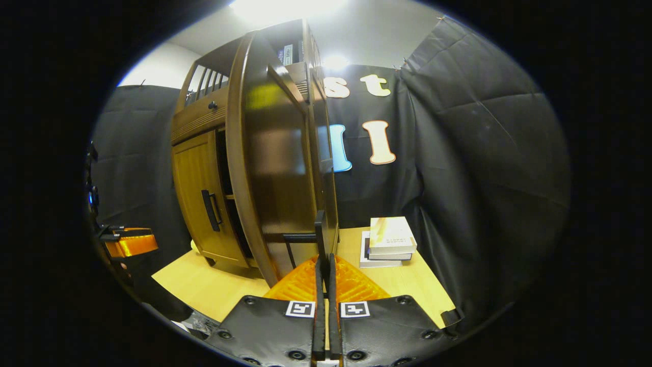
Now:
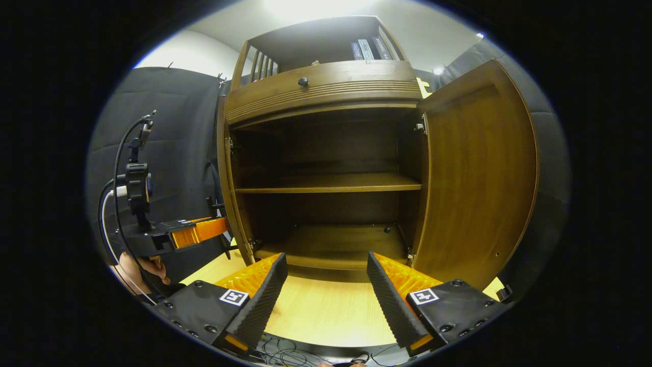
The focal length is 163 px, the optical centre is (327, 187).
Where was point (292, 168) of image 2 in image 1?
hidden
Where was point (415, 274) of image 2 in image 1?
on the gripper
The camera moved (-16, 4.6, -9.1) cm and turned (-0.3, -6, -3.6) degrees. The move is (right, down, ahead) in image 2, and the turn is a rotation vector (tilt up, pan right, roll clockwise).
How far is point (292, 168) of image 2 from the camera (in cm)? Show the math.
Same point in image 1: hidden, so can't triangulate
Depth ≈ 77.1 cm
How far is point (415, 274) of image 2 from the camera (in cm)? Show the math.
Same point in image 1: it moves with the camera, so can't triangulate
Depth ≈ 9.2 cm
